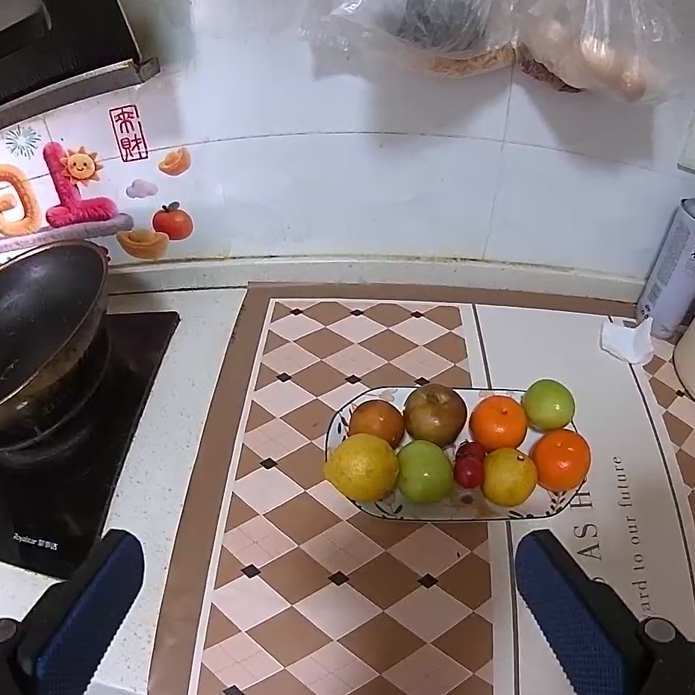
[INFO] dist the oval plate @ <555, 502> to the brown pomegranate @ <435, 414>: 0.15 m.
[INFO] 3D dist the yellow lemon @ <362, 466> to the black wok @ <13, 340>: 0.52 m.
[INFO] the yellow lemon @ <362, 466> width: 0.06 m.
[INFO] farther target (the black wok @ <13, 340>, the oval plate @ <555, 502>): The black wok.
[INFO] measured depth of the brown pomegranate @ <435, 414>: 0.44 m.
